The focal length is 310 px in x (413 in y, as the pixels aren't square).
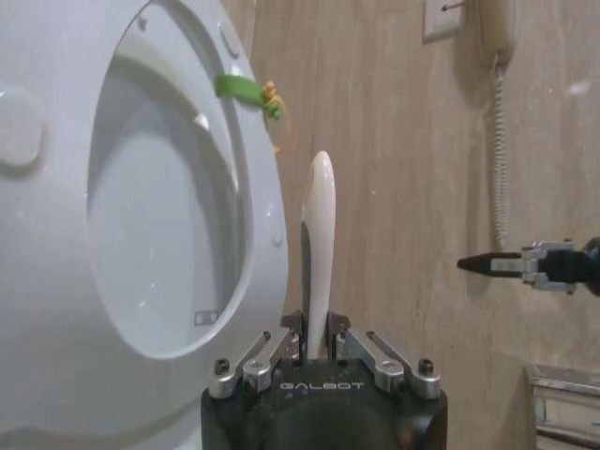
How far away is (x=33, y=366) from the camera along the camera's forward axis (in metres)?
0.225

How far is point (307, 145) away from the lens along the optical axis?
0.845m

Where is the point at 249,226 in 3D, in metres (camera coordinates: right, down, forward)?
(-0.076, -0.004, 0.420)

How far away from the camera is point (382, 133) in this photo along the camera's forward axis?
75.6cm

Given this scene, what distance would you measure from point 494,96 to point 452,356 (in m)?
0.428

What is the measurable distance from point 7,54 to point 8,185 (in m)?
0.070

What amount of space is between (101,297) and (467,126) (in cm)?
70.9

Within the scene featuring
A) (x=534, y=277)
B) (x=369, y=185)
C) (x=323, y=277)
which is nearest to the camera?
(x=323, y=277)

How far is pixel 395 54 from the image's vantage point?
0.760 meters

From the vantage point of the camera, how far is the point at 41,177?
21.9 cm

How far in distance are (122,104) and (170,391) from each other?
267 millimetres

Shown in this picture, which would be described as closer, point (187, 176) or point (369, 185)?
point (187, 176)

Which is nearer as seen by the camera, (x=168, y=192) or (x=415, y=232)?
(x=168, y=192)

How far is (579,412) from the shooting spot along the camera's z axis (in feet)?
1.603

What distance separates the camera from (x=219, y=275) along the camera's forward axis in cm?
48.9

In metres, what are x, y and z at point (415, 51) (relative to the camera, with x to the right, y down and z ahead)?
(0.271, -0.328, 0.738)

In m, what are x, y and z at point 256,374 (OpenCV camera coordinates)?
(-0.019, 0.043, 0.120)

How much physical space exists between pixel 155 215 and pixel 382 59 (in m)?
0.624

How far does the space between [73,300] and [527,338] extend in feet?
2.314

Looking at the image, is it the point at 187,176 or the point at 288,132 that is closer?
the point at 187,176

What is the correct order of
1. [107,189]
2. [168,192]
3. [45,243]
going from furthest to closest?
1. [168,192]
2. [107,189]
3. [45,243]

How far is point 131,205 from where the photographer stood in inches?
15.01

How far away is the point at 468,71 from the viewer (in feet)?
2.235
